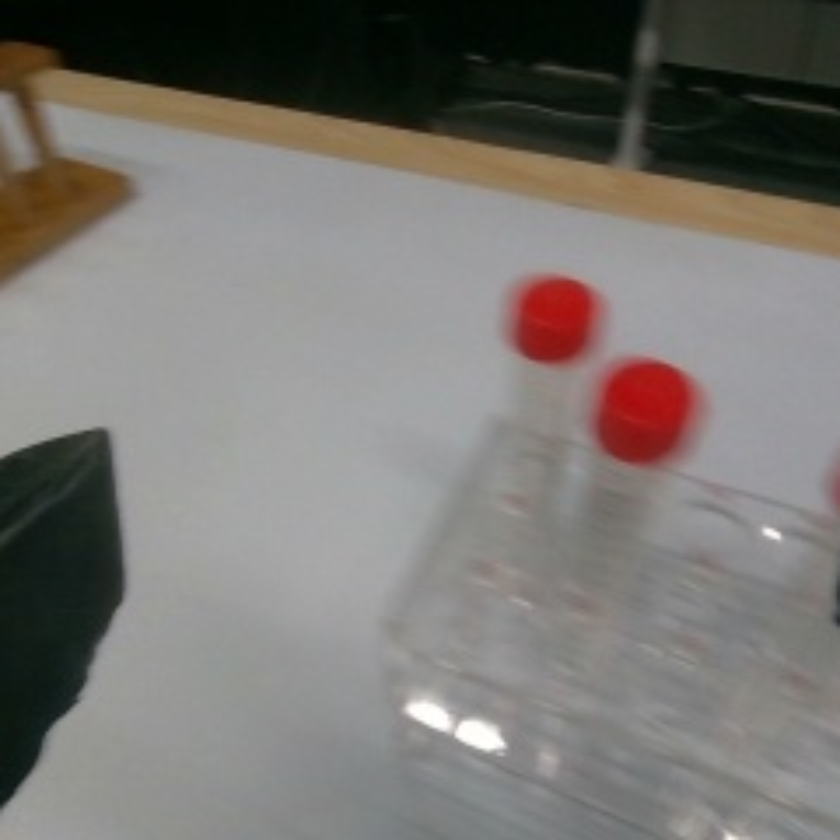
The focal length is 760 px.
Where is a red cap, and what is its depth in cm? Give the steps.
Position in the image: (554, 302)
Edge pixels: (516, 320), (593, 320)
Apparent size = 593 - 516 = 77 px
Physical size ≈ 1.7 cm
Distance = focal length × physical size / apparent size = 760 × 1.7 / 77 = 16.8 cm
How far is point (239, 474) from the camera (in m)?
0.308
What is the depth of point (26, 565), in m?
0.068
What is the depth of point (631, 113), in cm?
164.5
